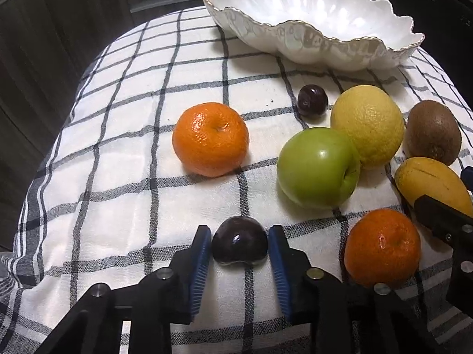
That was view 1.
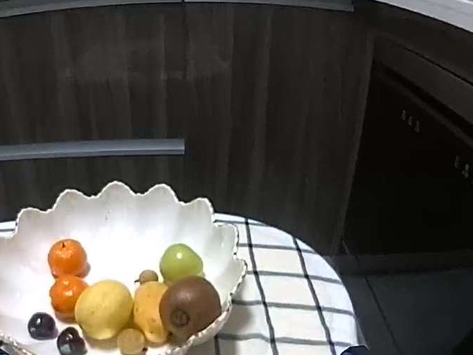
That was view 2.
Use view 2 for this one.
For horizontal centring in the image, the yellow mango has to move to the right.
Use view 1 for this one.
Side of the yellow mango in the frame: right.
